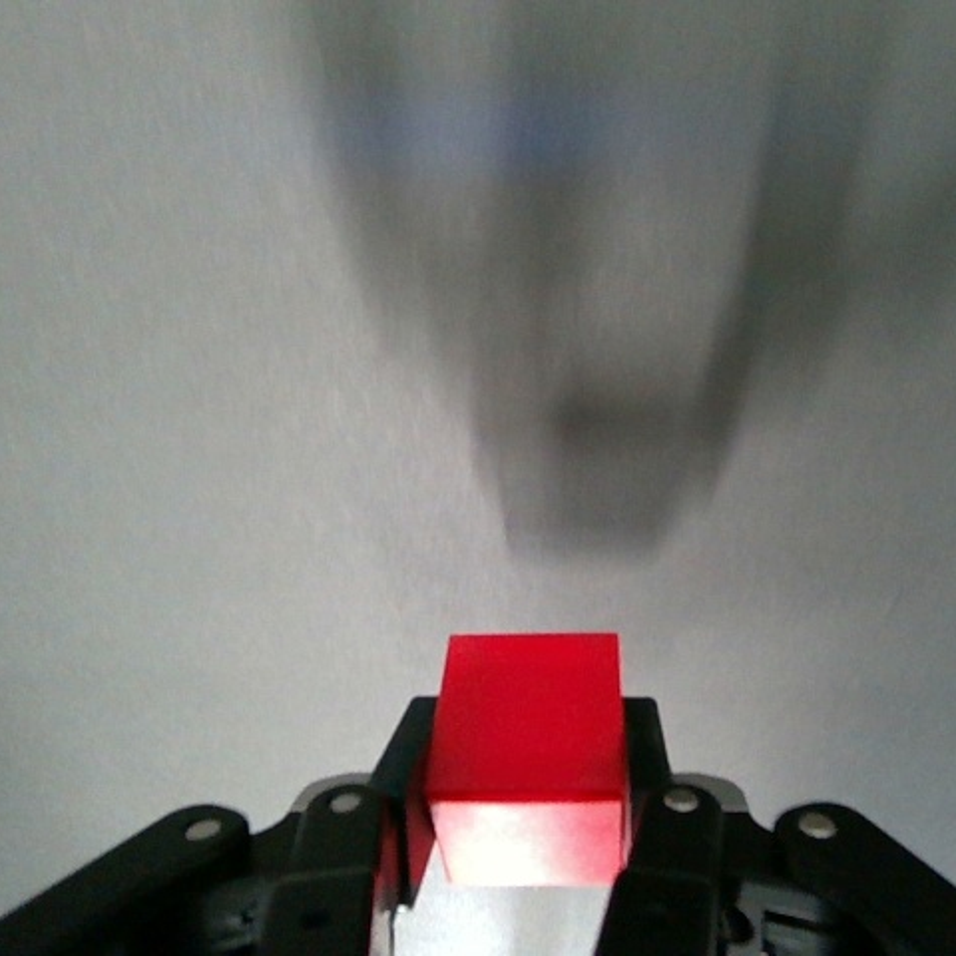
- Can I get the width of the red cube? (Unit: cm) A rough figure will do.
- About 3 cm across.
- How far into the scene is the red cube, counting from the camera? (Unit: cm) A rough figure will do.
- The camera is 14 cm from the red cube.
